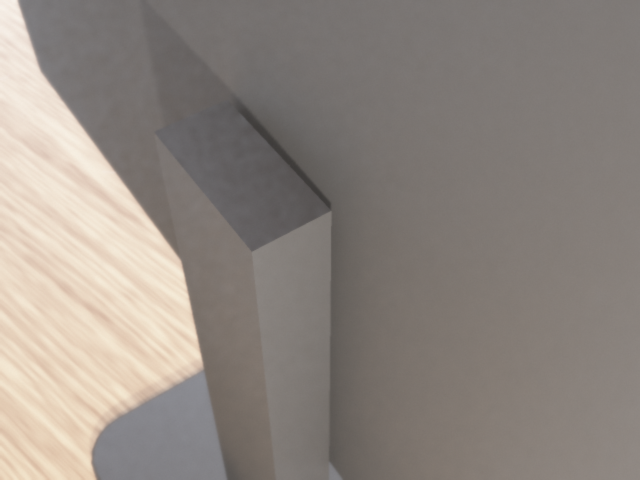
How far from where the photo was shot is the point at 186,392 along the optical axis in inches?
19.50

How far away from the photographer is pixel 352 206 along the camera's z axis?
216 millimetres

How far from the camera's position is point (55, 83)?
1.599 feet

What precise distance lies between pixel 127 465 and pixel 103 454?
0.016 meters

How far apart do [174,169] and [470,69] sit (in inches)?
4.67

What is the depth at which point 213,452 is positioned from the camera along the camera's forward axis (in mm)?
471

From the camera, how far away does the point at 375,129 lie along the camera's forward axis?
0.614 ft

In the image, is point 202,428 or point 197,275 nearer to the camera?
point 197,275

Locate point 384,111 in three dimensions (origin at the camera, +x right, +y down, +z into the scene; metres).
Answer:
(0.014, -0.028, 0.180)

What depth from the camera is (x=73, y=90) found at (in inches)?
17.81

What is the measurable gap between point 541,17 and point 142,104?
0.244 metres

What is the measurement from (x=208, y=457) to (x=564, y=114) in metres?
0.378

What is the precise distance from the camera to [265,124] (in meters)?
0.241

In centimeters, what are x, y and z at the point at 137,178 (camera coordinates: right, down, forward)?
(-9.1, -3.1, 41.6)

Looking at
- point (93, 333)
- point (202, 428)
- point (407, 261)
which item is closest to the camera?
point (407, 261)

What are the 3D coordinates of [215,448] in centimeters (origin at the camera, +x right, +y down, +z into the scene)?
(-5.9, 11.8, 47.2)

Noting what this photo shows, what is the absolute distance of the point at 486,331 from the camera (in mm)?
186

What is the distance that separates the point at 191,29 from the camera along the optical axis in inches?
10.14

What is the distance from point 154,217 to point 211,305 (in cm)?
15.2

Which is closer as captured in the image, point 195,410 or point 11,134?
point 195,410

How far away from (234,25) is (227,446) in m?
0.218

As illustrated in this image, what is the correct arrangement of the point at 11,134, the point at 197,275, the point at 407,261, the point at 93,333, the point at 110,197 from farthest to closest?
the point at 11,134
the point at 110,197
the point at 93,333
the point at 197,275
the point at 407,261
